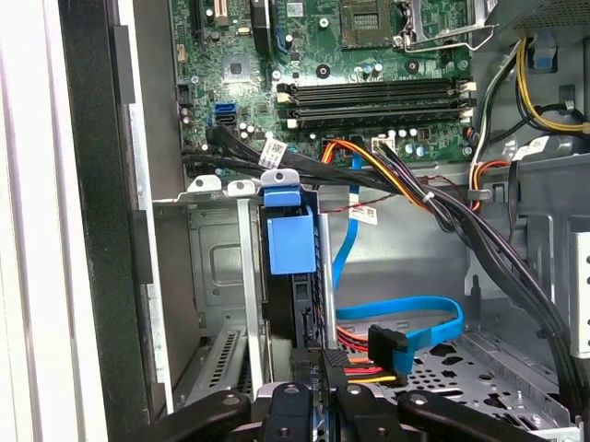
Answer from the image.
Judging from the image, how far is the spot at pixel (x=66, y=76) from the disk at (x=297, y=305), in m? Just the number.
0.139
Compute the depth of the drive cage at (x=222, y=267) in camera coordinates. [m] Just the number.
0.325
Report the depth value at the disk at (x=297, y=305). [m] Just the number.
0.177
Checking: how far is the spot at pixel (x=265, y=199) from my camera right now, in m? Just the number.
0.163
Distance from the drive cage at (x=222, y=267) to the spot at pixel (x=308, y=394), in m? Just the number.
0.227
